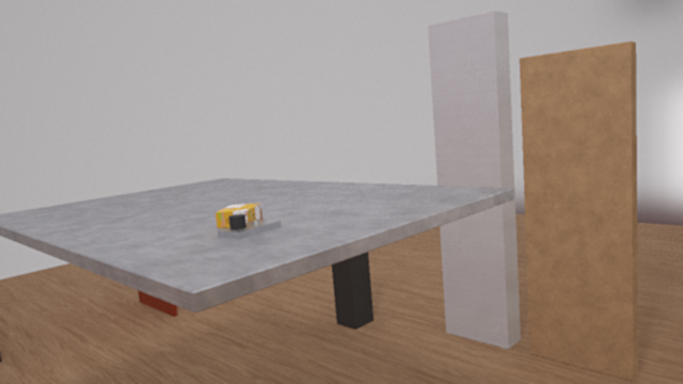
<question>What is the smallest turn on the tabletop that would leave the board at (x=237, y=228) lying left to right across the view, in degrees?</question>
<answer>53 degrees.</answer>
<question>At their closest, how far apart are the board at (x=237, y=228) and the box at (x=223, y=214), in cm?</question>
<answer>1.3 cm.</answer>
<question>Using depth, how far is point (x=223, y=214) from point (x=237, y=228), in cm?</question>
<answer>11.3 cm.</answer>
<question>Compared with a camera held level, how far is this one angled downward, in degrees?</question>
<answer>8 degrees.</answer>
